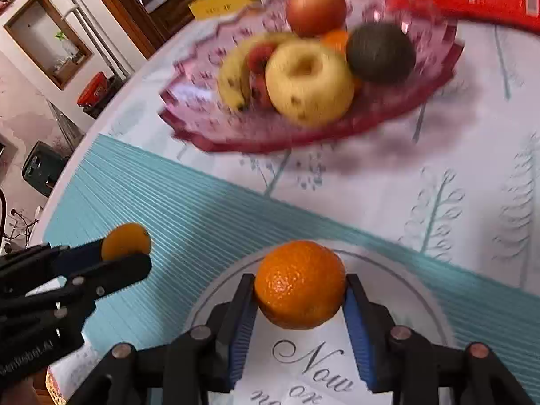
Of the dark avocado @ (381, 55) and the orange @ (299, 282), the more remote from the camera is the dark avocado.
